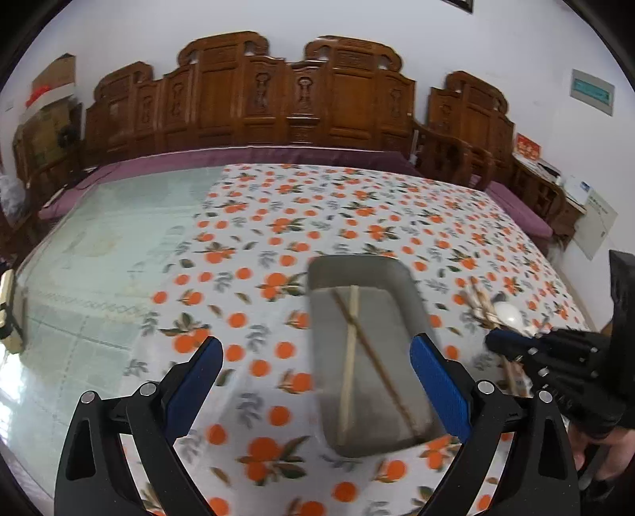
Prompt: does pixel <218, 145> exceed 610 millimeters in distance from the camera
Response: Yes

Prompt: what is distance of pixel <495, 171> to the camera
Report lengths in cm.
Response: 118.6 centimeters

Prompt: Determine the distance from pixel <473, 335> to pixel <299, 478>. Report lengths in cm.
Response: 27.1 centimeters

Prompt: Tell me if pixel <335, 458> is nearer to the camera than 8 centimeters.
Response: No

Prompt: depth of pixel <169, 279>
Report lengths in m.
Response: 0.296 meters

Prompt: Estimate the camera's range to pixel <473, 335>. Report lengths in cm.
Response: 27.3 centimeters

